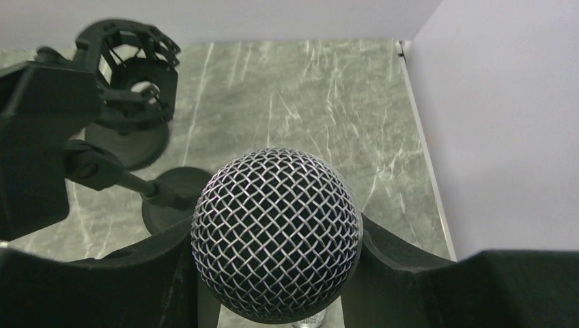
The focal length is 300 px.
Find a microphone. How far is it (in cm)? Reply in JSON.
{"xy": [276, 227], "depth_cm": 7.7}
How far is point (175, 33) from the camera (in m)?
0.459
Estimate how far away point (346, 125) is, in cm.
48.4
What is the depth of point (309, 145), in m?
0.464
